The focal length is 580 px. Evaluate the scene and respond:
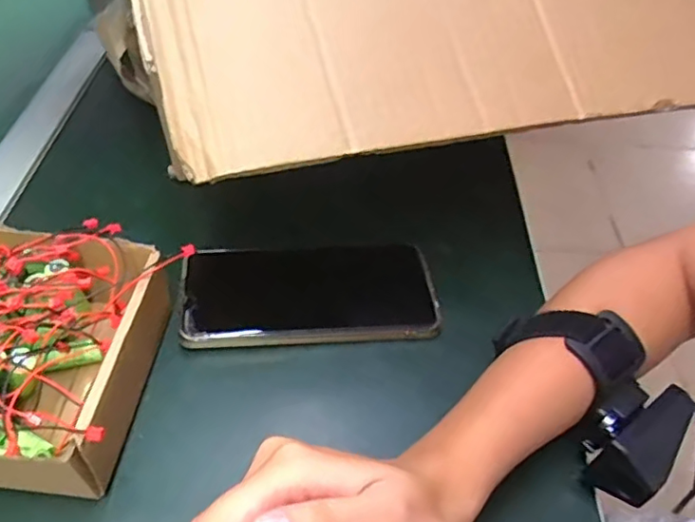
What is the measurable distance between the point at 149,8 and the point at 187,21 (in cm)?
2.1

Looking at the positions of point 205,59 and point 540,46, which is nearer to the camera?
point 205,59

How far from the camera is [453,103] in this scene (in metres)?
0.33

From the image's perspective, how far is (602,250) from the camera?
6.109 feet

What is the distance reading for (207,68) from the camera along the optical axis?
31.2cm

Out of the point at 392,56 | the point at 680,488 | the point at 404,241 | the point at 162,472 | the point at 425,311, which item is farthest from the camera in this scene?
the point at 680,488

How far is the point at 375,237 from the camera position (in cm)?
41.7

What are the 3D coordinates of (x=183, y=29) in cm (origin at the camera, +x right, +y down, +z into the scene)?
(-8.9, -12.4, 31.5)

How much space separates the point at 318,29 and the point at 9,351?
0.24m

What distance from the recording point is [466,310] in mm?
390

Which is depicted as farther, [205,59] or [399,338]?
[399,338]

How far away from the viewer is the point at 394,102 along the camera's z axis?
12.78 inches

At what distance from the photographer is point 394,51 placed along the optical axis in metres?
0.34

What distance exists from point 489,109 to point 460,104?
17 millimetres

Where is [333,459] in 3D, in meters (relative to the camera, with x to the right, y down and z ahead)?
(-0.005, 0.075, 0.213)

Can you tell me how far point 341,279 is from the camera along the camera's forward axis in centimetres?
38.9

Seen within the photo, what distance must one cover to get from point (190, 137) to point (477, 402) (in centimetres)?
19.3

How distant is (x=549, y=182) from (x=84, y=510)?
5.293ft

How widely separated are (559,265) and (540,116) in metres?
1.59

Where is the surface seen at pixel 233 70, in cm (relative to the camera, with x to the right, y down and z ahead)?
(-6.2, -10.2, 31.5)

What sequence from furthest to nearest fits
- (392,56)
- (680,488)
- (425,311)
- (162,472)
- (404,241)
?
(680,488) > (404,241) > (425,311) > (392,56) > (162,472)

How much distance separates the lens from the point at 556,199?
5.768ft

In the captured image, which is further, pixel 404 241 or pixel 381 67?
pixel 404 241
